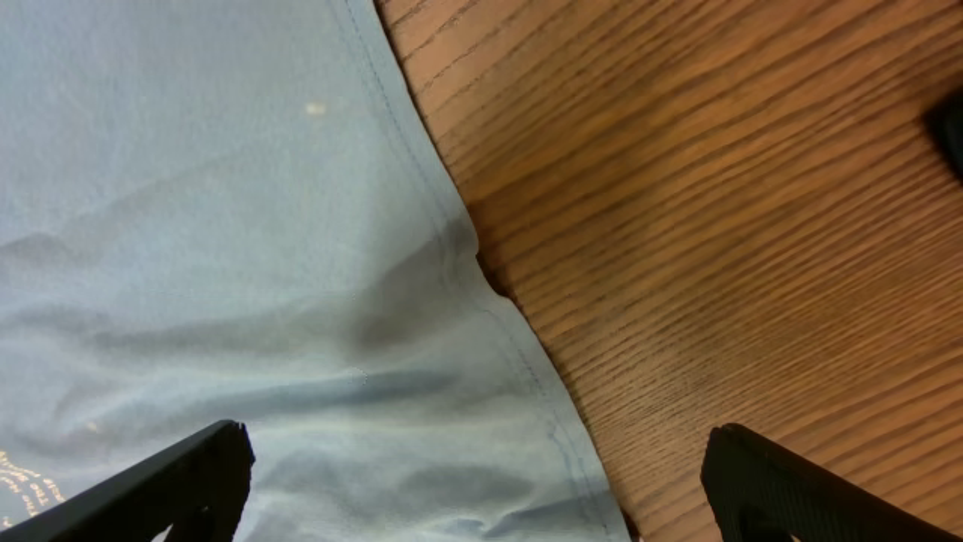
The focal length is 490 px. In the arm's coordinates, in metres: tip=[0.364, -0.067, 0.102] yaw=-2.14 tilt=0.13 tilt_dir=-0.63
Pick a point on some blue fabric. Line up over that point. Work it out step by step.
Blue fabric: pixel (243, 283)
Spot straight below the gripper: (476, 273)
Offset right in the image ~ -0.098 m
Offset up in the image ~ -0.006 m
Image right, in the arm's axes = (cos(yaw), sin(yaw)) = (cos(-2.14), sin(-2.14)) = (-0.539, -0.842)
Image up, in the arm's axes = (-sin(yaw), cos(yaw)) = (0.842, -0.539)
Move = offset right * image right + offset up * image up = -0.098 * (-0.539, -0.842) + (-0.006) * (0.842, -0.539) = (0.048, 0.086) m
Target = tip + move = (0.364, -0.067) + (0.048, 0.086) = (0.412, 0.019) m
Length of the move = sqrt(0.048**2 + 0.086**2) = 0.098 m
Already lined up (within 0.02 m)? 0.098 >= 0.02, so no
